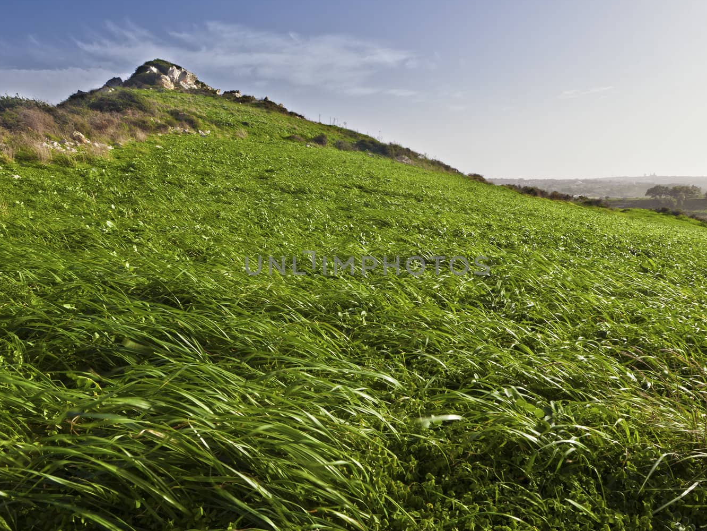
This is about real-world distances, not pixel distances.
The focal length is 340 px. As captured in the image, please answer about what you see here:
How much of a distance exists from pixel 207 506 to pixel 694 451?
3.37m

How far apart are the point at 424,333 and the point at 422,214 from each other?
10315 mm

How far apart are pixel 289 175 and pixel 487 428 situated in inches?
692

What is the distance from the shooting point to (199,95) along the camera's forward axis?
57619mm

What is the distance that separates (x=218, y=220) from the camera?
30.0 feet

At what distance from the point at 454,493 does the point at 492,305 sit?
354 cm

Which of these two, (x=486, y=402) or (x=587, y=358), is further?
(x=587, y=358)

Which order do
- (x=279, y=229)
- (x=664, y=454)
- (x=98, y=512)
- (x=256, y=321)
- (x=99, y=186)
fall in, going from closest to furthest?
(x=98, y=512) → (x=664, y=454) → (x=256, y=321) → (x=279, y=229) → (x=99, y=186)

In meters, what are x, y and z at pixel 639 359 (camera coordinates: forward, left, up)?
(3.76, -3.22, -1.06)

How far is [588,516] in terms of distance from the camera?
217 centimetres

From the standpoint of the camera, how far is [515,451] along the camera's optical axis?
2541 millimetres

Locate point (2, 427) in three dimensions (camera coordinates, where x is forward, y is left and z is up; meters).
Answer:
(2.18, 2.14, -0.99)

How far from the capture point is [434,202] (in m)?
17.6

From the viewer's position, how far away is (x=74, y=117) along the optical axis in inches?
921

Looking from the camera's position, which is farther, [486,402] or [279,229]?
[279,229]

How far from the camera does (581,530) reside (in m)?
2.09

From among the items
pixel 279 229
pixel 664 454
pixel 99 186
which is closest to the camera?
pixel 664 454

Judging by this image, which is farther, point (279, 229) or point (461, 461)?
point (279, 229)

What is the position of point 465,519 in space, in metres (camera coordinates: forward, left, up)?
(2.14, -0.71, -1.59)

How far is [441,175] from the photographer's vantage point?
36.5m

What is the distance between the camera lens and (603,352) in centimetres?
418

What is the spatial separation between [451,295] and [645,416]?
301cm

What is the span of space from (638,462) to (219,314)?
398 centimetres
